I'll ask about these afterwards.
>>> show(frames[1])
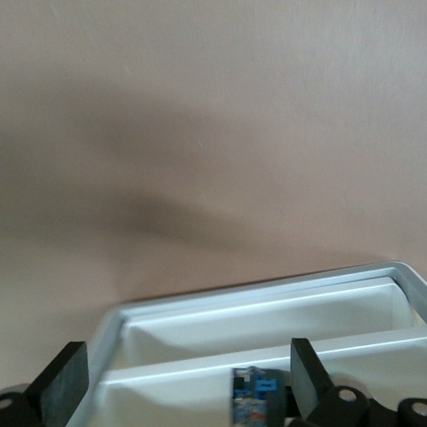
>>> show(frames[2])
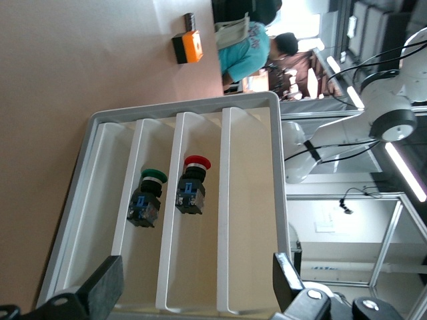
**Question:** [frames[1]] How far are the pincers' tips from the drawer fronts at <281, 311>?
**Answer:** approximately 17.3 cm

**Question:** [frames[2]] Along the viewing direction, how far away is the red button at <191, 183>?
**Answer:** approximately 33.8 cm

